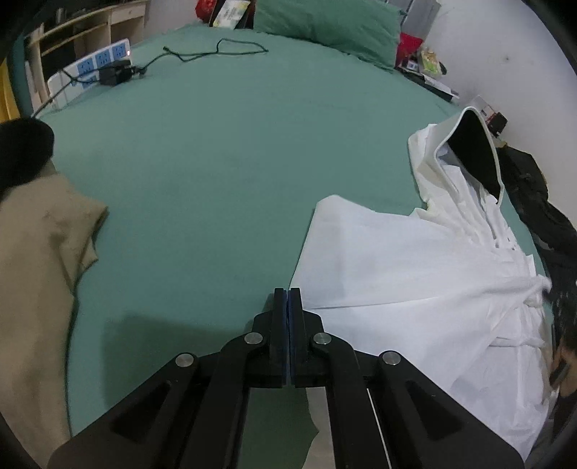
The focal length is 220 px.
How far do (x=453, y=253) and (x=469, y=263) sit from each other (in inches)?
1.01

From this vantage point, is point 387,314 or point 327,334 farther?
point 387,314

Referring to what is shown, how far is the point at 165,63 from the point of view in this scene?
0.895 feet

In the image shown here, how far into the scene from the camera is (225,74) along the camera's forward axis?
0.861ft

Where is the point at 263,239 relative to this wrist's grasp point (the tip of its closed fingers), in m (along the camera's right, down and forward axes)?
(-0.013, -0.033, 0.005)

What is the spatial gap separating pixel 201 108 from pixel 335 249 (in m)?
0.20

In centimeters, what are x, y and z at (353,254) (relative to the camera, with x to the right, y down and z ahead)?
(4.5, 1.2, 14.2)

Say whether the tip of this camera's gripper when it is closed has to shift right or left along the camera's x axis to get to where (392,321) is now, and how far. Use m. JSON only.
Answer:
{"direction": "right", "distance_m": 0.068}

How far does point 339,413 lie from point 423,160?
0.913 ft

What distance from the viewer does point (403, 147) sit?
0.826 feet

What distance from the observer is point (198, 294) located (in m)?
0.11

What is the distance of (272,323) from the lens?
8.7 cm

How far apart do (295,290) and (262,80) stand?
0.982ft

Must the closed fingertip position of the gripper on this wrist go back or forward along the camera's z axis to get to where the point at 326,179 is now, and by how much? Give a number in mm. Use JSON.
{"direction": "forward", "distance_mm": 46}

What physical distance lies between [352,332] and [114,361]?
0.14 m

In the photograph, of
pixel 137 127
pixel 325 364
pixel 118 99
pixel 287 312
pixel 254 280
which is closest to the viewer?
pixel 325 364

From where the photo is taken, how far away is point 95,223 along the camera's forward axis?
10.6 centimetres

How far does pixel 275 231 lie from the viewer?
0.462 feet

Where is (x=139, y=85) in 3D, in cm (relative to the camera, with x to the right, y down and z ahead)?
(-21.3, -22.0, 21.7)

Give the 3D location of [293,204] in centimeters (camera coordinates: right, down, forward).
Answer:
(0.5, -2.3, 15.6)

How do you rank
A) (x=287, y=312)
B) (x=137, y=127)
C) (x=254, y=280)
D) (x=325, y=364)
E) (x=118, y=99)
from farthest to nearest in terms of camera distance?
(x=118, y=99) → (x=137, y=127) → (x=254, y=280) → (x=287, y=312) → (x=325, y=364)

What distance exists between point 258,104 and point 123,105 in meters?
0.17

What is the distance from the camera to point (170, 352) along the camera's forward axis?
3.57 inches

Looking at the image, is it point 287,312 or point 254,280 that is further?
point 254,280

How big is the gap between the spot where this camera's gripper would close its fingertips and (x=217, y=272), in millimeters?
42

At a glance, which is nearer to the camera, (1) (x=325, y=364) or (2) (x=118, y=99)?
(1) (x=325, y=364)

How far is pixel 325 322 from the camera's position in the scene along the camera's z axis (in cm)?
11.6
